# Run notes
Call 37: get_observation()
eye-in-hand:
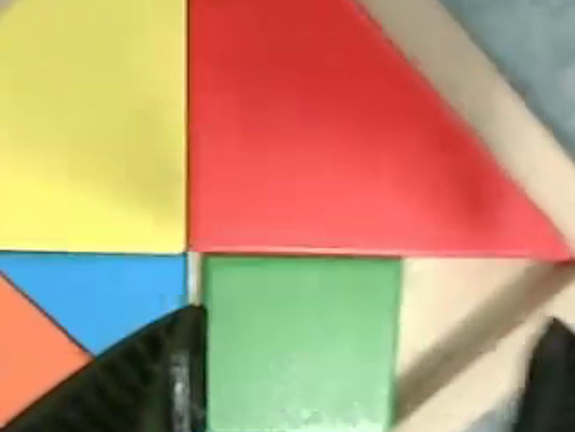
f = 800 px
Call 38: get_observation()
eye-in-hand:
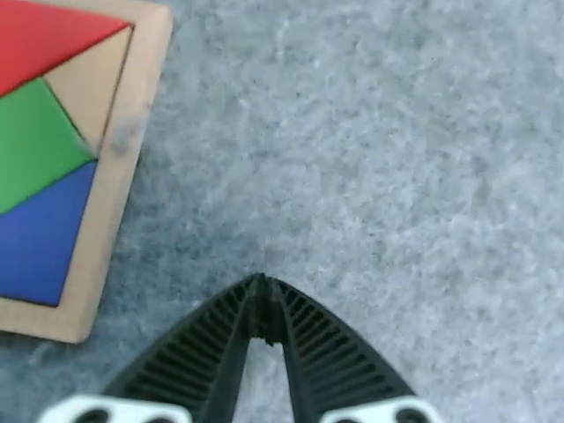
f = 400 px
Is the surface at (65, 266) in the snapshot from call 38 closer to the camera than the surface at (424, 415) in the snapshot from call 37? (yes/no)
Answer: yes
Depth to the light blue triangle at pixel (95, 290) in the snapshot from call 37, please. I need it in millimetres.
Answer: approximately 142 mm
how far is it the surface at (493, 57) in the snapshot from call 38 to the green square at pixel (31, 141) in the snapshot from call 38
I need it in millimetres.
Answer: approximately 169 mm
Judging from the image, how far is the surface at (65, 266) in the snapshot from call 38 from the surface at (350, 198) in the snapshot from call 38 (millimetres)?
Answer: approximately 96 mm
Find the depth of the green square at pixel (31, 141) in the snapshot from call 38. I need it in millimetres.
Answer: approximately 131 mm
